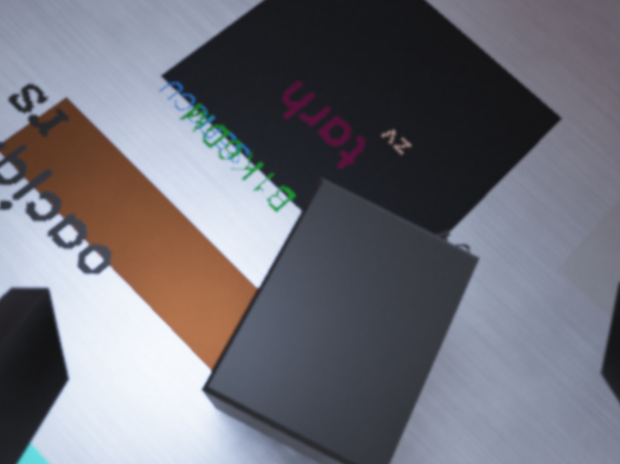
Which is nearer to the camera, would you say: the block seen at [341, 333] or the point at [90, 14]?
A) the block seen at [341, 333]
B) the point at [90, 14]
=> A) the block seen at [341, 333]
How far from the camera would you say the point at [331, 356] is?
A) 34.5 cm
B) 15.8 cm
=> B) 15.8 cm
which one is more distant the point at [523, 140] or the point at [99, 320]
A) the point at [523, 140]
B) the point at [99, 320]
=> A) the point at [523, 140]
What is the depth value of the point at [72, 359]?
A) 44.2 cm
B) 21.0 cm
=> B) 21.0 cm
How much distance separates the camera from the point at [209, 110]?
A) 24.4 cm
B) 6.9 cm
C) 46.1 cm
D) 12.9 cm
=> A) 24.4 cm
